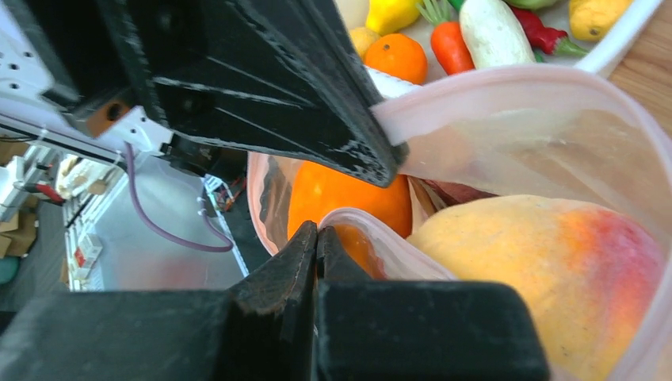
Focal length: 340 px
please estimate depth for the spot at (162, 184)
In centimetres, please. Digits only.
69.3

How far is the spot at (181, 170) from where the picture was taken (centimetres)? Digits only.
47.8

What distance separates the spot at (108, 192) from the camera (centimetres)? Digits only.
81.2

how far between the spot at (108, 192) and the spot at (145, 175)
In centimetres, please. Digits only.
15.1

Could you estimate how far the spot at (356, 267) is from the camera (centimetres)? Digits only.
9.4

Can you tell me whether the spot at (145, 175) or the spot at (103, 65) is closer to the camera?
spot at (103, 65)

